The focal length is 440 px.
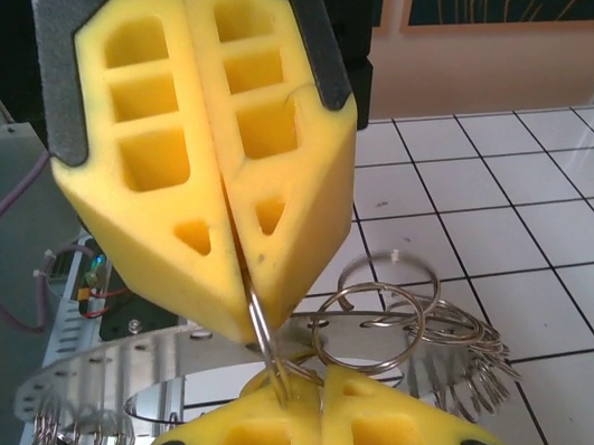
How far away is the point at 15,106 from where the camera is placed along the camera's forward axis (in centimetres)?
11.6

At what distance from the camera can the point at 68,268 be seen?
0.486 m

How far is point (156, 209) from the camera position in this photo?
67 millimetres

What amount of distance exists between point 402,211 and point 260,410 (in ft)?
1.616

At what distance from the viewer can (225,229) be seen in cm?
6.7

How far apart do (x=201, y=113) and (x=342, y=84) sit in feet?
0.080

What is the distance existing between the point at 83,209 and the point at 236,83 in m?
0.034

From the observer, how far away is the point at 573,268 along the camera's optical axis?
0.479m

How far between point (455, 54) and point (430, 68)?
4.4 cm

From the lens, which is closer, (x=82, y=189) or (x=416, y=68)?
(x=82, y=189)

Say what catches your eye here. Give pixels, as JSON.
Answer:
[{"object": "keyring", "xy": [269, 350]}]

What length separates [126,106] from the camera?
77 mm

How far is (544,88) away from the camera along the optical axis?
0.760m

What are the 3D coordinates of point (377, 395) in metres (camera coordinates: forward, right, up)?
(0.076, 0.014, -0.030)

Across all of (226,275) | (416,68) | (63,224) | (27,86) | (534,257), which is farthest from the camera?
(416,68)

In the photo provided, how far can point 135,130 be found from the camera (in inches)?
2.82

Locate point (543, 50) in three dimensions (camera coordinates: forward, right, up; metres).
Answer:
(0.710, 0.403, 0.281)

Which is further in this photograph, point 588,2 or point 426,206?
point 588,2
